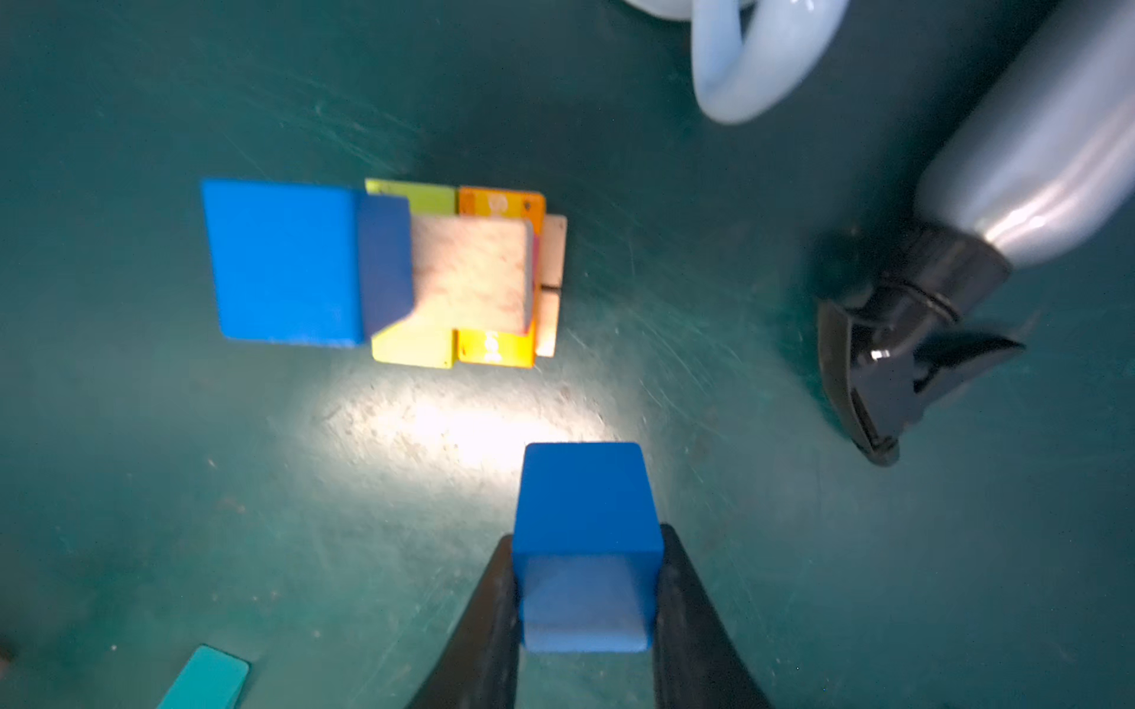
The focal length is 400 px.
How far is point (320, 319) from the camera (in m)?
0.082
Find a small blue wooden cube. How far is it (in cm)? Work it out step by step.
Pixel: (585, 535)
Edge pixels: (512, 547), (662, 547)
Span in the image = 662 - 512 = 150 px
Physical span ≈ 2.8 cm
Distance from the camera = focal length * physical span / span in the image = 400 * 2.8 / 150 = 7.5 cm
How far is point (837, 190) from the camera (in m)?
0.158
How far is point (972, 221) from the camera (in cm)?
12.8
